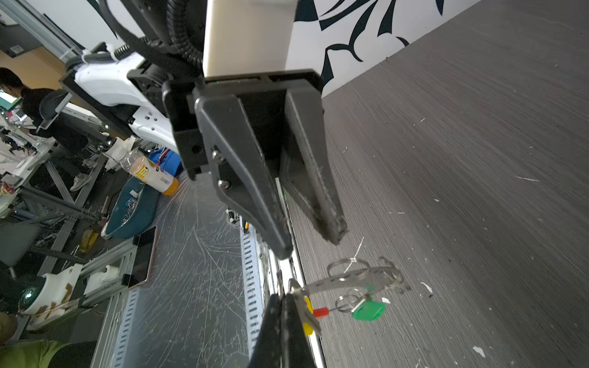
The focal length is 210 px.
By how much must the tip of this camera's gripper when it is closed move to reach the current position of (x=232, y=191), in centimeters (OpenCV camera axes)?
(-3.1, -4.7, 4.0)

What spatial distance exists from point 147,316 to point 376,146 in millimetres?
654

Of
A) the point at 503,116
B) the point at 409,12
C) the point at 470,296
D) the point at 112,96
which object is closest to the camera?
the point at 470,296

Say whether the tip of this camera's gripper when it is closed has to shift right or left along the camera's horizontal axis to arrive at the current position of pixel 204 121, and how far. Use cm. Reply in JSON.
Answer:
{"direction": "left", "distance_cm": 4.0}

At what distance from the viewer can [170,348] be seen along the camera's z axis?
43.0cm

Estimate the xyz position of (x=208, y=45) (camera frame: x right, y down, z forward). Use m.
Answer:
(-0.040, -0.073, 0.114)

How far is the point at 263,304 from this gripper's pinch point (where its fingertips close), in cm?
33.5

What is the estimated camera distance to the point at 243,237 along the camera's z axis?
0.489 metres

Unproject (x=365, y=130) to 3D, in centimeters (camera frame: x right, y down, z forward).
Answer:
(19.9, -12.3, 48.4)

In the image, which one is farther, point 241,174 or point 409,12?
point 409,12

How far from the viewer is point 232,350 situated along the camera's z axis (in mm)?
372

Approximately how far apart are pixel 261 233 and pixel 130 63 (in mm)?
309

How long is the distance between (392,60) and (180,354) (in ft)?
2.705

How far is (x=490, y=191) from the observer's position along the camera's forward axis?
0.318 m

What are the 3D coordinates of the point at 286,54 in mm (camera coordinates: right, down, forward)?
(3, -80, 134)

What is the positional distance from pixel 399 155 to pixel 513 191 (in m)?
0.165

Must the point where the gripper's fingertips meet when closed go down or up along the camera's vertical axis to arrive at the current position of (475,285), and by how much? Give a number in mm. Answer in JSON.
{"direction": "down", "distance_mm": 74}

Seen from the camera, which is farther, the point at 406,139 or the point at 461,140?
the point at 406,139

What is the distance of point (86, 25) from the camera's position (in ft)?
1.507

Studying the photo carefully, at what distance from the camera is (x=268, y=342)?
65mm

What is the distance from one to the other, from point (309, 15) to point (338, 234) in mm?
612

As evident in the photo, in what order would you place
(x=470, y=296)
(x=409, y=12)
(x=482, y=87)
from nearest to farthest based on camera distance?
1. (x=470, y=296)
2. (x=482, y=87)
3. (x=409, y=12)

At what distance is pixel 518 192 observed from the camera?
0.303m

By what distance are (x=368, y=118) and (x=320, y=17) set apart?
285 millimetres

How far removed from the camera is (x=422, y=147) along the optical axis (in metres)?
0.402

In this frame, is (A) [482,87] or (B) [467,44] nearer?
(A) [482,87]

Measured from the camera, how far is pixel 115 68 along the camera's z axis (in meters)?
0.292
